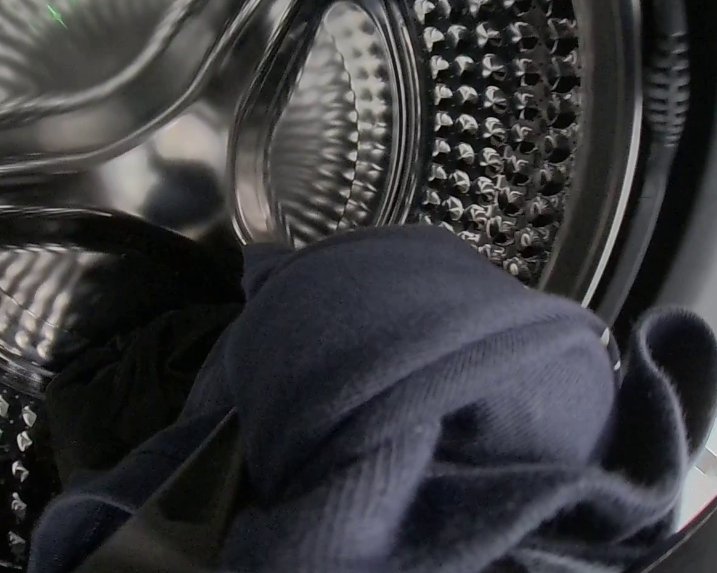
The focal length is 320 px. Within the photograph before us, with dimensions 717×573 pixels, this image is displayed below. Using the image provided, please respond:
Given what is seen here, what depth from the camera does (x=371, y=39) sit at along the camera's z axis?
0.241 meters

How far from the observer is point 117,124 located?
0.143 meters

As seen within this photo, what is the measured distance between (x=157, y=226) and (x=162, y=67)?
0.106m

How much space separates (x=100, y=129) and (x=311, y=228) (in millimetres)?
189

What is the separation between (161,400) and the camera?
15.9 cm

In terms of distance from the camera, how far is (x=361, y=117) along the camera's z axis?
0.871ft

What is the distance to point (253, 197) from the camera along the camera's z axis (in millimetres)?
219

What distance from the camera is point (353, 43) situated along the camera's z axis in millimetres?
234

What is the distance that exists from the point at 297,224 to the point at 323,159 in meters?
0.064

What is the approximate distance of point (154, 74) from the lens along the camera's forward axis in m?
0.143

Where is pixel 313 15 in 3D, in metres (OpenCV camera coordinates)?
(-0.027, -0.212, 0.196)

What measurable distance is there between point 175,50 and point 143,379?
209 mm

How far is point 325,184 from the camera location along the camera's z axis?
282 millimetres

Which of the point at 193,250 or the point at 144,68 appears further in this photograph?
the point at 193,250

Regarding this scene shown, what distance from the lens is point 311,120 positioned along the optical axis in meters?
0.241

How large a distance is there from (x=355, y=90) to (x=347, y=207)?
110mm

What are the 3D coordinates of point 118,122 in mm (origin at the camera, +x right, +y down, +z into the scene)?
(-144, -98, 143)

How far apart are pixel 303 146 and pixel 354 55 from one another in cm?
9.9

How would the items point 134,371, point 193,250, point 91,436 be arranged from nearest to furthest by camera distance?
point 91,436
point 134,371
point 193,250

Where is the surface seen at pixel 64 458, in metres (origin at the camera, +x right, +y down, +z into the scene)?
(-0.147, 0.099, 0.116)

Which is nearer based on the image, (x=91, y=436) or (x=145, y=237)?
(x=91, y=436)

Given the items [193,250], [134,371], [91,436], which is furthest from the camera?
[193,250]
